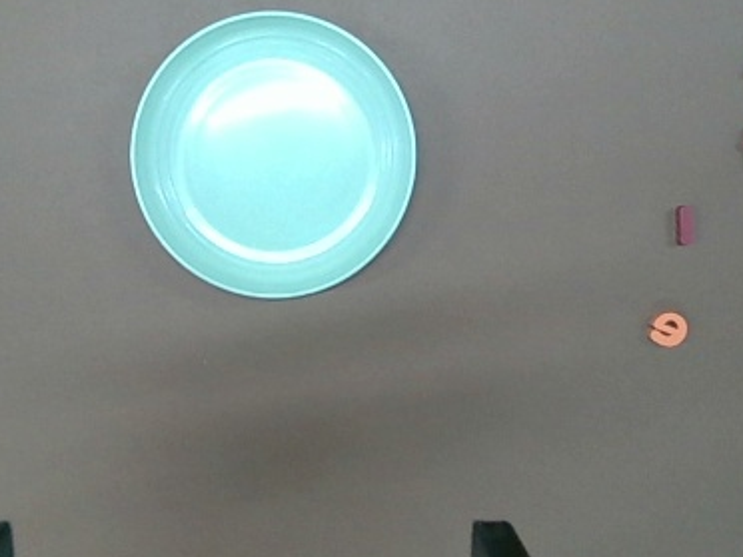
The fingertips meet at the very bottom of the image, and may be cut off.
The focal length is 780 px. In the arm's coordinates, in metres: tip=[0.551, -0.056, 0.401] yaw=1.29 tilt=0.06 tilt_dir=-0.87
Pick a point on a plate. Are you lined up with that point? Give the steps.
Plate: pixel (272, 128)
Going straight down, the gripper lands at: (299, 255)
Error right in the image ≈ -0.018 m
Error up in the image ≈ 0.091 m
Image right, in the arm's axes = (cos(yaw), sin(yaw)) = (cos(1.29), sin(1.29)) = (0.277, 0.961)
Image up, in the arm's axes = (-sin(yaw), cos(yaw)) = (-0.961, 0.277)
Move = error right · image right + error up · image up = -0.018 · (0.277, 0.961) + 0.091 · (-0.961, 0.277) = (-0.092, 0.008) m
New position = tip + move = (0.551, -0.056) + (-0.092, 0.008) = (0.459, -0.048) m
Distance to move = √((-0.092)² + 0.008²) = 0.092 m
Lined up (within 0.02 m)? 0.092 ≥ 0.02, so no
